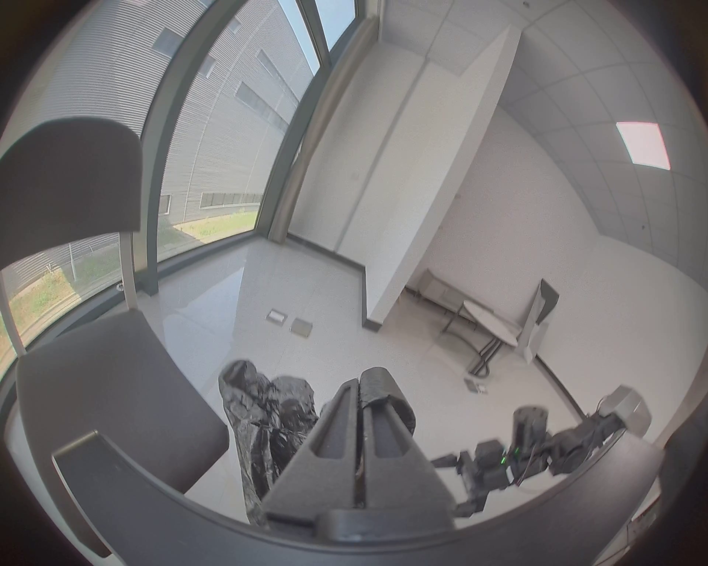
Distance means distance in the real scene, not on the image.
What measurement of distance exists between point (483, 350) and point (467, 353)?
325 mm

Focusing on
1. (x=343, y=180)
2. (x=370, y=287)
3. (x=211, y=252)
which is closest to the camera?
(x=211, y=252)

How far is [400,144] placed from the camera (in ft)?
6.221

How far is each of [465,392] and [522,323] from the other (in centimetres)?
259.6

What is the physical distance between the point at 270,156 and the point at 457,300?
278.0 centimetres

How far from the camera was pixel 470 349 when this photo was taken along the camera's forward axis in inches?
75.93

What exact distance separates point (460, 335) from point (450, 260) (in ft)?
3.268

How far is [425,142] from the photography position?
6.060 feet

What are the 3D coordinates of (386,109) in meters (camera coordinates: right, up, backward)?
(0.381, 2.049, -1.732)

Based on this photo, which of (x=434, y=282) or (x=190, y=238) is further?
(x=434, y=282)

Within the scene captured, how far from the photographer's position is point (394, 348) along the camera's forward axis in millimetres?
1377

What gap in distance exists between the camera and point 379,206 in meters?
2.222

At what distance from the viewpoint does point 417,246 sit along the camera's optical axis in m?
1.195

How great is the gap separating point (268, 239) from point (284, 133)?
46.62 inches

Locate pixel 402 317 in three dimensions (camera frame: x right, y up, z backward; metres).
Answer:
(0.489, -0.337, -1.884)

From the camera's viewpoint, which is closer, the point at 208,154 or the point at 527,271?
the point at 208,154

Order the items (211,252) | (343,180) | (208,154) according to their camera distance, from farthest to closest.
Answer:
1. (343,180)
2. (211,252)
3. (208,154)

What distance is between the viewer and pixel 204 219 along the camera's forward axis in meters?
1.147

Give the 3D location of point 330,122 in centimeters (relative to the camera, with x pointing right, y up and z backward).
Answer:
(-28.2, 190.7, -181.8)

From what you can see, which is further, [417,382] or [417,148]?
[417,148]

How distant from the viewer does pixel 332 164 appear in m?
2.041

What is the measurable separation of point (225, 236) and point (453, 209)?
256.3cm

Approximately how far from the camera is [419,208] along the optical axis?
1281 mm
